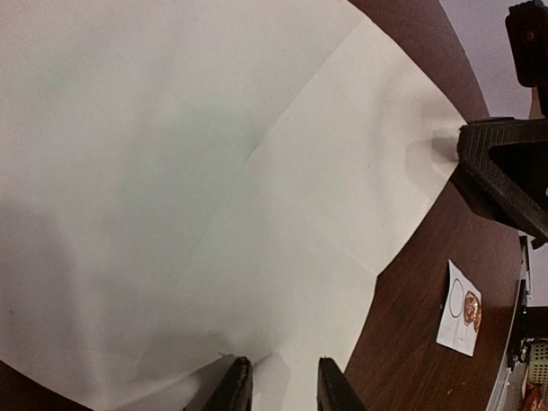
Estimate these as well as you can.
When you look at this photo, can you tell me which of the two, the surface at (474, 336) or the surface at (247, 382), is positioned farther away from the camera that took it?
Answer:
The surface at (474, 336)
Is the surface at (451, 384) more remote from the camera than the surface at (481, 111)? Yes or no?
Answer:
No
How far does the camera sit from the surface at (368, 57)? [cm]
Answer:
~17.9 cm
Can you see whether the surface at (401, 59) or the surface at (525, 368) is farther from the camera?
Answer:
The surface at (525, 368)
